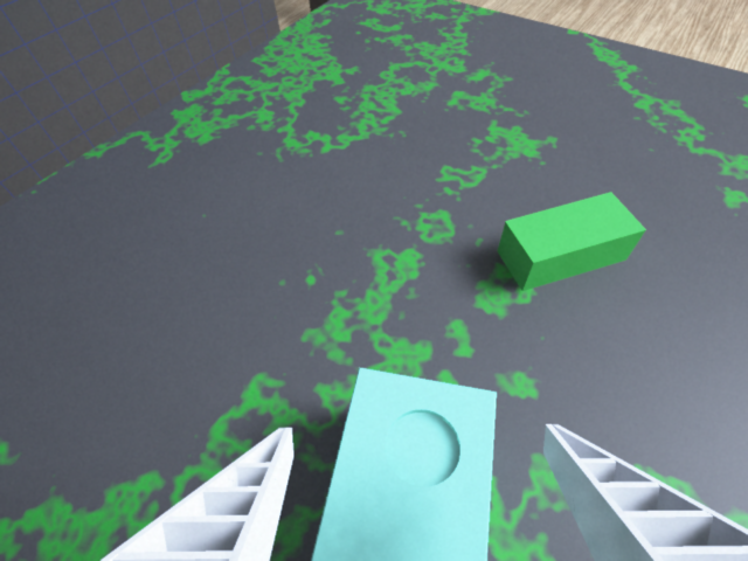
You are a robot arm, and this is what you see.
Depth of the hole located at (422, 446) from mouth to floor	0.3cm
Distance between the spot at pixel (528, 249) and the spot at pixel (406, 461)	13.2cm
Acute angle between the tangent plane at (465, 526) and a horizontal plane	0 deg
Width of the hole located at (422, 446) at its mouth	2.7cm
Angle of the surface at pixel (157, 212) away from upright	90 deg
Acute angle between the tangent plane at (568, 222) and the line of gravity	90 deg
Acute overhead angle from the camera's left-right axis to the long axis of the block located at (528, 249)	18 deg
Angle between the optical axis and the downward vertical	36 deg
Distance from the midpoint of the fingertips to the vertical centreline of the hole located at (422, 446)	1.0cm
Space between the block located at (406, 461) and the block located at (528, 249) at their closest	8.5cm
